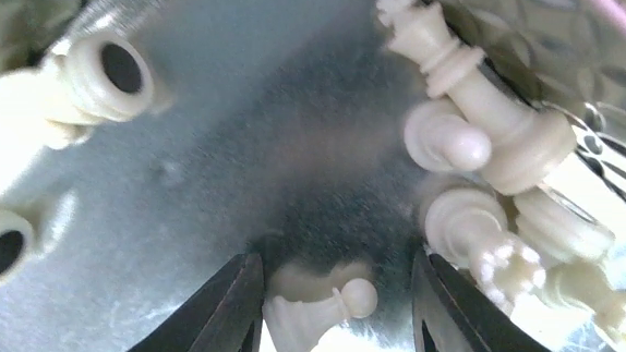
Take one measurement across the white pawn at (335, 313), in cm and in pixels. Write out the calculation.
Physical size ≈ 2.6 cm
Endpoints: (273, 339), (376, 296)
Apparent size = √((376 - 273)² + (339 - 296)²) = 112 px
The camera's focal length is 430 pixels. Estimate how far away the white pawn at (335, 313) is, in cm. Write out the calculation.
Depth = focal length · physical size / apparent size = 430 · 2.6 / 112 = 10.0 cm
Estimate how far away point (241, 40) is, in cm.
9.3
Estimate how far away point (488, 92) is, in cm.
8.1
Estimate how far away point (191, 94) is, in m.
0.094
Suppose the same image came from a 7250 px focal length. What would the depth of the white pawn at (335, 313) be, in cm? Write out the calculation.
Depth = focal length · physical size / apparent size = 7250 · 2.6 / 112 = 168.3 cm
